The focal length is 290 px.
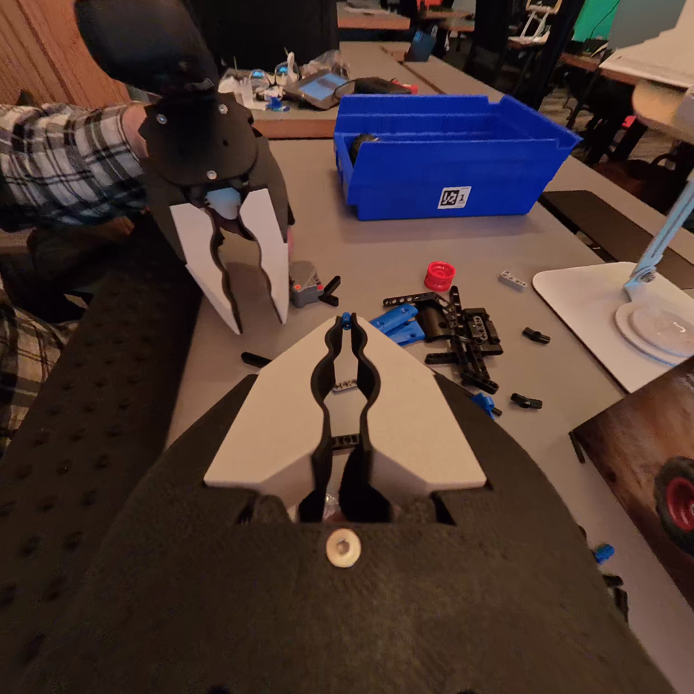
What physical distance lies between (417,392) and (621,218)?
579 mm

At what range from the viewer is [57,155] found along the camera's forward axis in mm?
265

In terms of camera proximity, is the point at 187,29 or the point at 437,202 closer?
the point at 187,29

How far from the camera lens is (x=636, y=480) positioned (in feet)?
0.62

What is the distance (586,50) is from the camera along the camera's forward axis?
1791 millimetres

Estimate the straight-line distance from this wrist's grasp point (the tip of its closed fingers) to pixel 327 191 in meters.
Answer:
0.41

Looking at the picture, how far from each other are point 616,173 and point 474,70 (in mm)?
1287

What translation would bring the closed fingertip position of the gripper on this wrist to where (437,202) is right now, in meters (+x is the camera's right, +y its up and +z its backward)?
(0.127, 0.190, -0.260)

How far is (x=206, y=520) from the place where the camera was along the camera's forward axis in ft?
0.18

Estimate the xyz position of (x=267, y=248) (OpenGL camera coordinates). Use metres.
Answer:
(-0.061, 0.075, -0.224)

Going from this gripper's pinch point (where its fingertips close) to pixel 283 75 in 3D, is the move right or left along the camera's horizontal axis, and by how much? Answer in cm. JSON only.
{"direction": "left", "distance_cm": 15.6}

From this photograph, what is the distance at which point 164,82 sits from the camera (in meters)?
0.15

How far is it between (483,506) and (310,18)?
120.6 cm

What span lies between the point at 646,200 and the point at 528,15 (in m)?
1.80

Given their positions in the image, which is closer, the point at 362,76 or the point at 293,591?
the point at 293,591

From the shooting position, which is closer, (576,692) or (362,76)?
(576,692)

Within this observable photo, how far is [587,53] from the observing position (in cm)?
180.3

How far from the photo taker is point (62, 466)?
0.617ft

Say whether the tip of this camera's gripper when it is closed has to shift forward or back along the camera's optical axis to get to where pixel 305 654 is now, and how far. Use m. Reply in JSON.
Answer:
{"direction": "back", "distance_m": 0.114}

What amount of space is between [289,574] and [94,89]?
76.2 centimetres

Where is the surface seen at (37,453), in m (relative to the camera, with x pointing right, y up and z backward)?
(-0.204, -0.071, -0.192)

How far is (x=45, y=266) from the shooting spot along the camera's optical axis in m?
0.45

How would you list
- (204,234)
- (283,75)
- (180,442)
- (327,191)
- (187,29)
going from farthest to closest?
(283,75), (327,191), (204,234), (187,29), (180,442)

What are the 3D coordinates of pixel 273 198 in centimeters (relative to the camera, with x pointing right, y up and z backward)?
(-5.5, 11.1, -21.8)

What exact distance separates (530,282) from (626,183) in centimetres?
216.8

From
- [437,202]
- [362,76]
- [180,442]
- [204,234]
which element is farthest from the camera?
[362,76]

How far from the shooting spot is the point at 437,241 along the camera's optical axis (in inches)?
15.63
